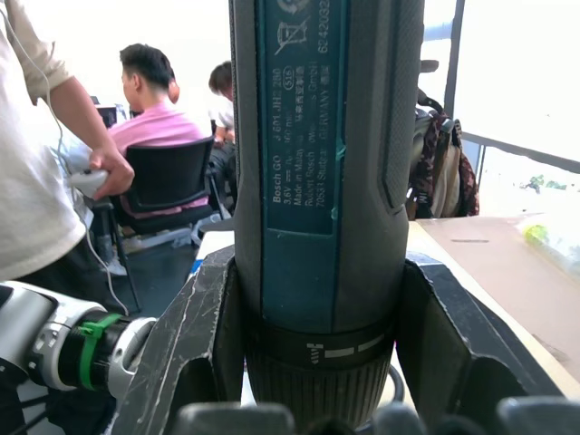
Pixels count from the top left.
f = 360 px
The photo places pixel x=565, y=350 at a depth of 34.5 centimetres.
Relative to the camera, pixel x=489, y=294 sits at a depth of 44.0 centimetres.
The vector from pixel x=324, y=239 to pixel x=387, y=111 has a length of 2.5 centimetres.
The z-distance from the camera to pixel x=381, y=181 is 6.2 centimetres.
